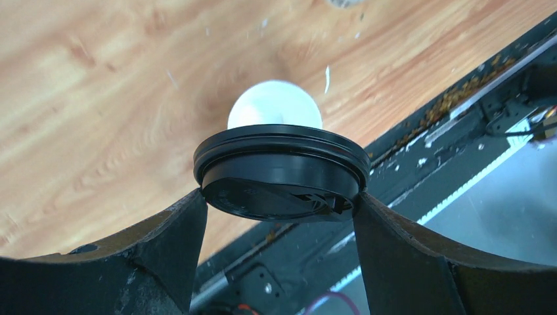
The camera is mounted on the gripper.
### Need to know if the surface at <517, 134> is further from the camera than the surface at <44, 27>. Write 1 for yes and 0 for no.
1

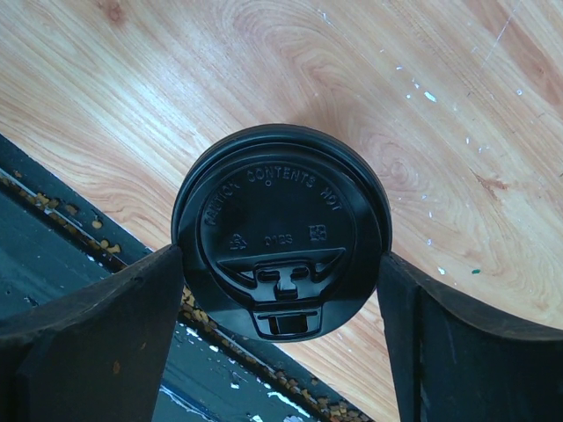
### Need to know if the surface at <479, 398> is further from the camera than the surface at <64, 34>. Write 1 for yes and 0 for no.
0

